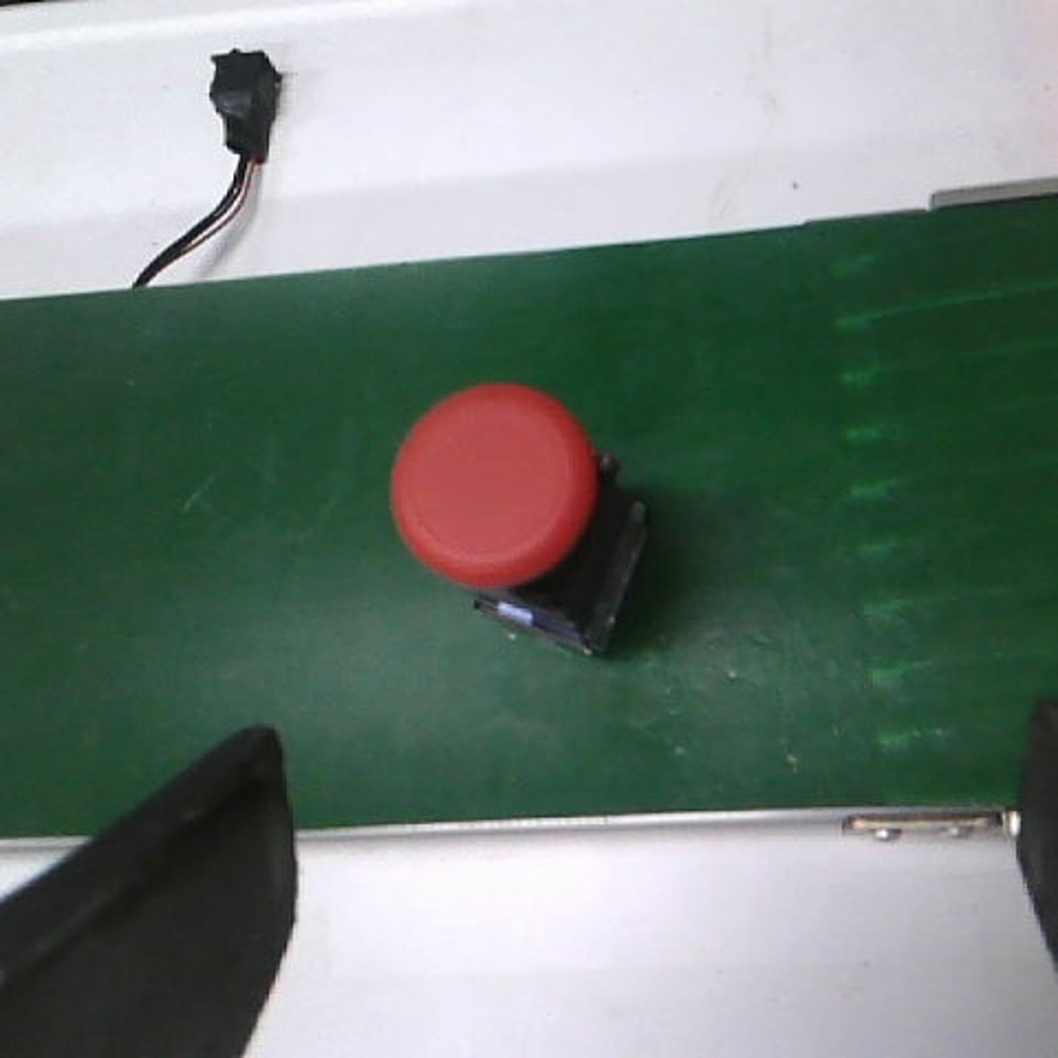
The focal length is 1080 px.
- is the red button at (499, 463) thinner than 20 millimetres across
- No
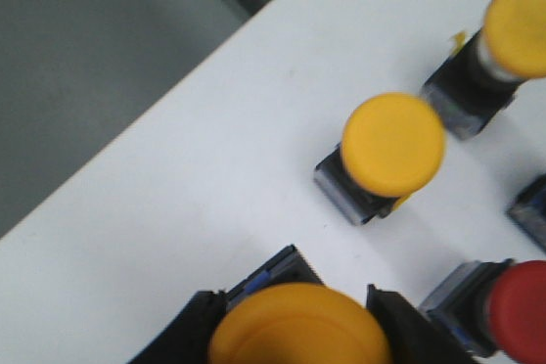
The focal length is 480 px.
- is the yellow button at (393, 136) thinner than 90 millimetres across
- Yes
